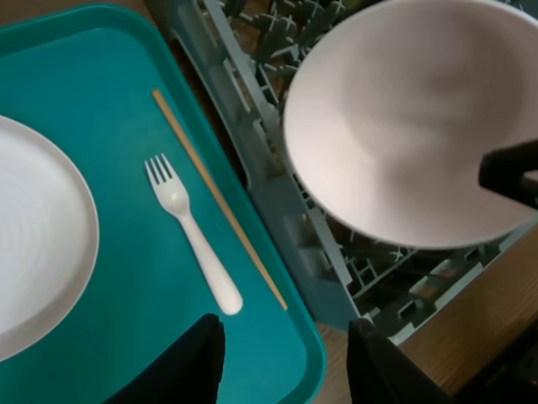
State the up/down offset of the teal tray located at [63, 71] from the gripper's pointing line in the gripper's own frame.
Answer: up: 1.5 inches
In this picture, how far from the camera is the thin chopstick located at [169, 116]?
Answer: ~12.9 inches
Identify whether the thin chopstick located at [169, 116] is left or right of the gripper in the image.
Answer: left
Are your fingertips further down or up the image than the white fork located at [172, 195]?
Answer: down
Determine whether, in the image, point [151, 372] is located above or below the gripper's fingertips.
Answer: below
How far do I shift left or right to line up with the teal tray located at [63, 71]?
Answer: left: 7.3 inches
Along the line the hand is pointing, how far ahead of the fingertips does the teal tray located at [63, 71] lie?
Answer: ~9.7 inches
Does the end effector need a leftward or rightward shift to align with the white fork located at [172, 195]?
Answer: left
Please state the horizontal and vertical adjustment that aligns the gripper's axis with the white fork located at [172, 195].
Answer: left: 4.0 inches; down: 2.5 inches
